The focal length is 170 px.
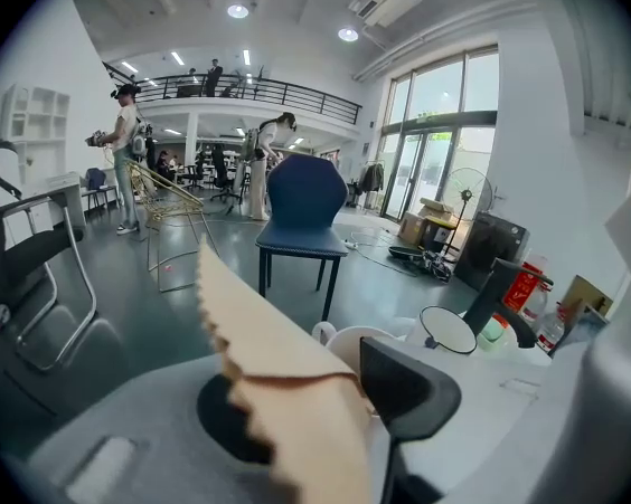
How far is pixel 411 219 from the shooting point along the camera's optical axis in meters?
2.65

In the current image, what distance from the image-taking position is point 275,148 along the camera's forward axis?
6.20 meters

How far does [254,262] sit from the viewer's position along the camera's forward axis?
1345 millimetres

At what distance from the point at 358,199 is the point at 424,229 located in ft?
10.59

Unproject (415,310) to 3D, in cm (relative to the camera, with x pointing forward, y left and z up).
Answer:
(107.9, -73.4, -42.9)

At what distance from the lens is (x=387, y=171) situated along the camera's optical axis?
427.2 centimetres

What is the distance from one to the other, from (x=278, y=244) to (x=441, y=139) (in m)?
4.21

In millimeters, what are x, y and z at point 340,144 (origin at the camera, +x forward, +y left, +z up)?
(5938, -947, 4232)

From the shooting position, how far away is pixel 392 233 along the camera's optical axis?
10.023 feet

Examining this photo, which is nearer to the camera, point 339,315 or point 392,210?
point 339,315

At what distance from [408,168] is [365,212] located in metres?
1.65

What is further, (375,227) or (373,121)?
(373,121)

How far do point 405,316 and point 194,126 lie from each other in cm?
634.8

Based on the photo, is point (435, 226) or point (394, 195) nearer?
point (435, 226)

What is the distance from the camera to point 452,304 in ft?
3.87

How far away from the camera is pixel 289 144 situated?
6.09 meters

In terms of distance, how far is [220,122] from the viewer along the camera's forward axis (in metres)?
4.71
